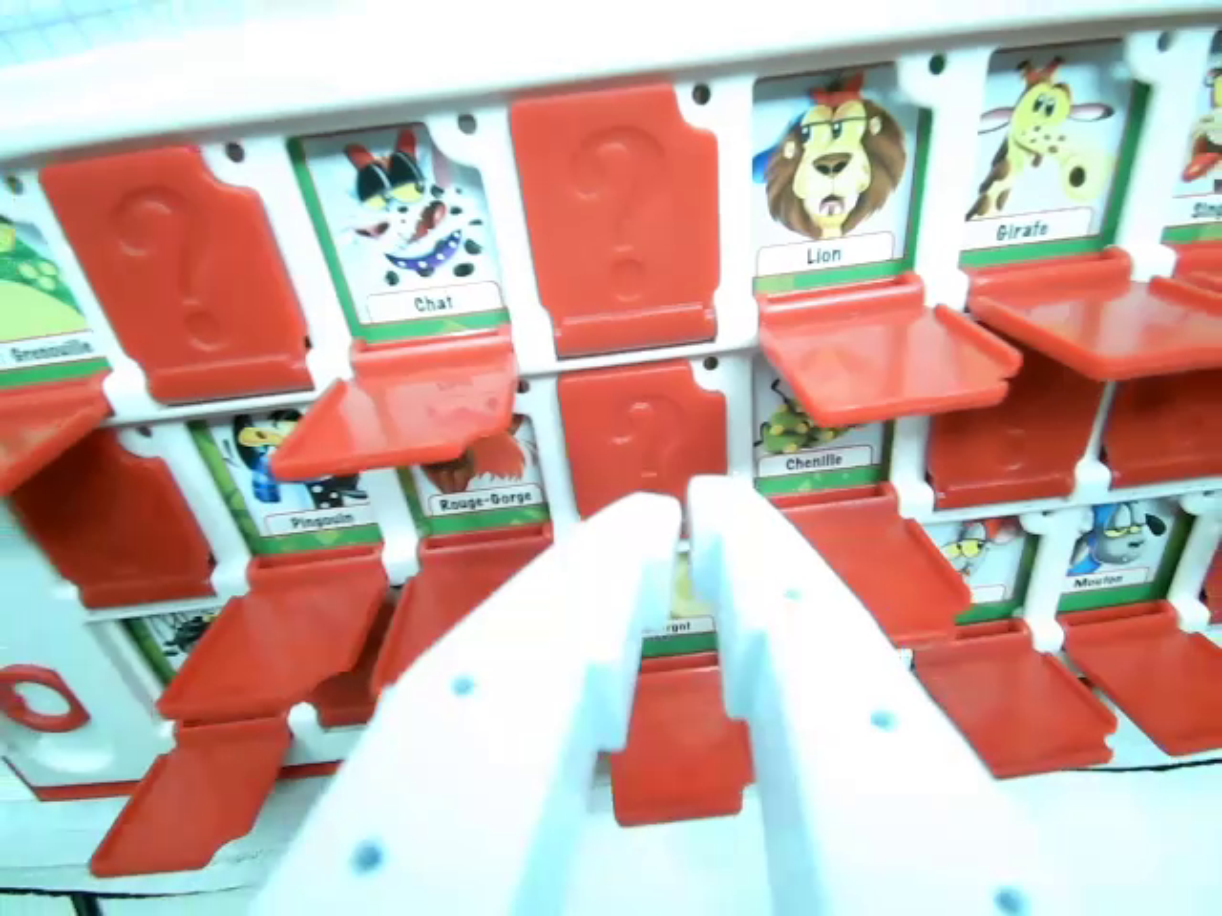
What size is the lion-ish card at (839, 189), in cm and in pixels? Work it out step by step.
Actual span ≈ 3.0 cm
Edges: (838, 280), (841, 70)
Span in the image = √((841 − 838)² + (280 − 70)²) = 210 px
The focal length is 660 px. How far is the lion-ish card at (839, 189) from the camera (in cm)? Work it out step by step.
Depth = focal length × actual span / span in the image = 660 × 3.0 / 210 = 9.4 cm
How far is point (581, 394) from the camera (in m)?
0.109
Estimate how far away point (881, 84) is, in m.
0.093
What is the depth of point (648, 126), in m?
0.088
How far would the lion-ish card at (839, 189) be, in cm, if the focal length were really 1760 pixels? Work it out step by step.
Depth = focal length × actual span / span in the image = 1760 × 3.0 / 210 = 25.1 cm
